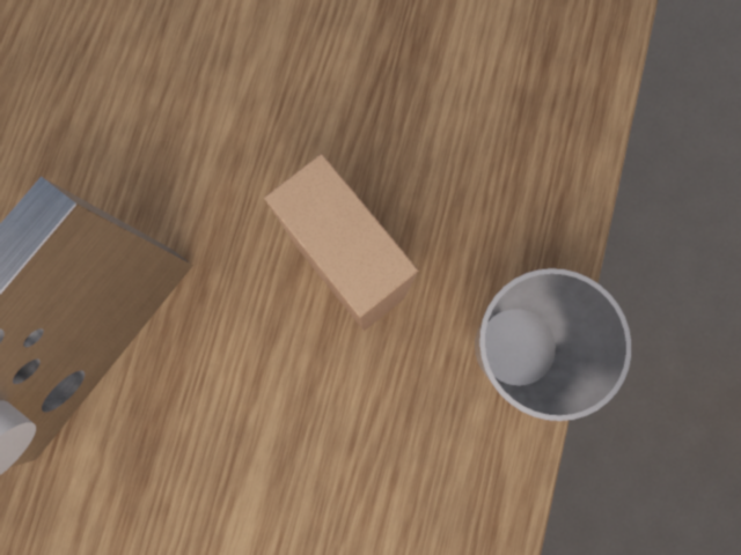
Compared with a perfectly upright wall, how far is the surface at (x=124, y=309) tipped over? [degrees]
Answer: Around 0°
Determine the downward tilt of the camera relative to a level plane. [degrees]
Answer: Around 82°
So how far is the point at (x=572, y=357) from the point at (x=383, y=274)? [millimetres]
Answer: Around 183 mm
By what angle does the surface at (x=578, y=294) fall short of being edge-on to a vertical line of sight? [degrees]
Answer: Around 8°
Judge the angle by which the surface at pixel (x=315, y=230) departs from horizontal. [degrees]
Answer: Around 0°
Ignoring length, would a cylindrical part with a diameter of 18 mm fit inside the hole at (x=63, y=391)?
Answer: Yep
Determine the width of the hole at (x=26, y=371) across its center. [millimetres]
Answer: Around 18 mm
